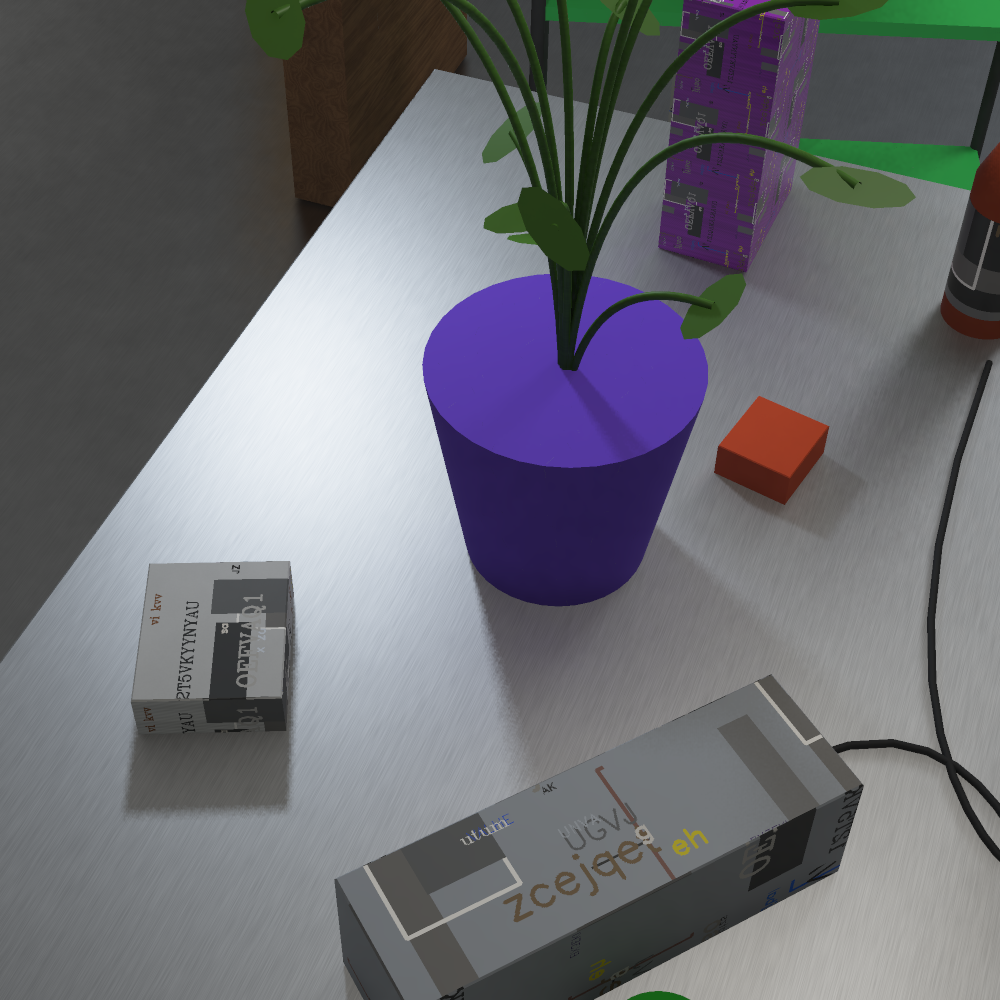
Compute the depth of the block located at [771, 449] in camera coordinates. 37.1 in
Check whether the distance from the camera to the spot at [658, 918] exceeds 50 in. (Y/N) N
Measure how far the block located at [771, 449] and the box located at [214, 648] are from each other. 12.8 in
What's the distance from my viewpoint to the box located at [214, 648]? 32.9 in
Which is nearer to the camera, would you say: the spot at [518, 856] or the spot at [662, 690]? the spot at [518, 856]
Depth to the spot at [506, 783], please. 32.2 in
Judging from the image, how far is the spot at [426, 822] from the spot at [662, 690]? 5.5 in
